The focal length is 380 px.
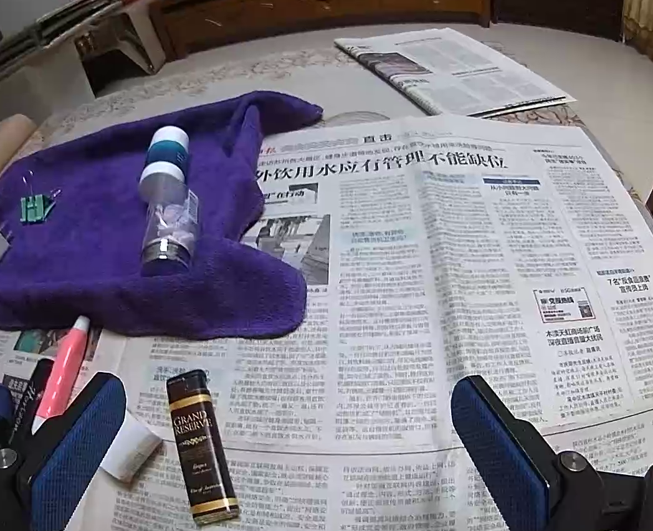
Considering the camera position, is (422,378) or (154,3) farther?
(154,3)

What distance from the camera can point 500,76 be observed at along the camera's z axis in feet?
1.239

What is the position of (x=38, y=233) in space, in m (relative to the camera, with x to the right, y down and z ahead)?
(-0.277, -0.032, 0.294)

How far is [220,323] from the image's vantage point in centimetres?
20.7

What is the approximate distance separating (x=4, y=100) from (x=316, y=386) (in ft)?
5.846

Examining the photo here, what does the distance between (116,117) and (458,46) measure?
1.589 ft

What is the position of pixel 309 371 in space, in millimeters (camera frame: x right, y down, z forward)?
(-8, 54, 192)

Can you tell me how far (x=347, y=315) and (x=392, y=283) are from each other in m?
0.034

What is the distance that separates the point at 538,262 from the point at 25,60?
5.175 ft

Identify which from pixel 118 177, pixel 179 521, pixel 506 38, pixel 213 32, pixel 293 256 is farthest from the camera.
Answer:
pixel 213 32

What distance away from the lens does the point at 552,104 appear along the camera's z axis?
0.334 m

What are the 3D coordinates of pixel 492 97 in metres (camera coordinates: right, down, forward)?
(0.174, -0.170, 0.341)

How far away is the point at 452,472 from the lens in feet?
0.491

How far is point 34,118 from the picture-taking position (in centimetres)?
120.1

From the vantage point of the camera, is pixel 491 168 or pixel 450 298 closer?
pixel 450 298

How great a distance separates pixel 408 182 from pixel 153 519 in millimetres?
266

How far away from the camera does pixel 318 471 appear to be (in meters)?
0.158

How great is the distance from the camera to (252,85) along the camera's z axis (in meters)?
0.429

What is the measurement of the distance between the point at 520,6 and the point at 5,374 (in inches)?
99.56

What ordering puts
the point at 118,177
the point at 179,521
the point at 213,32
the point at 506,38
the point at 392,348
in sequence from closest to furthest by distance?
the point at 179,521 → the point at 392,348 → the point at 118,177 → the point at 506,38 → the point at 213,32

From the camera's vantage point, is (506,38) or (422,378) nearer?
(422,378)

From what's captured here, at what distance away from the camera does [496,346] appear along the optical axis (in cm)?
18.5

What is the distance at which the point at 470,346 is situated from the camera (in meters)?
0.187
